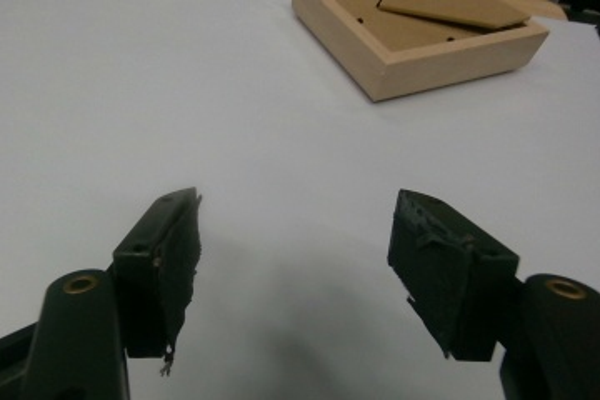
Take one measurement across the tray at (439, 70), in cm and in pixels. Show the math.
True size ≈ 13.2 cm
Edges: (327, 50), (535, 50)
Size in the image = 535 − 327 = 208 px
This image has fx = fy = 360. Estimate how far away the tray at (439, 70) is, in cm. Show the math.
Depth = focal length × true size / size in the image = 360 × 13.2 / 208 = 22.8 cm
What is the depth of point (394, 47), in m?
0.211
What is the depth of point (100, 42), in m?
0.251
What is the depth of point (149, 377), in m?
0.126
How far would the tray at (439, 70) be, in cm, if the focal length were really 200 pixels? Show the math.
Depth = focal length × true size / size in the image = 200 × 13.2 / 208 = 12.7 cm
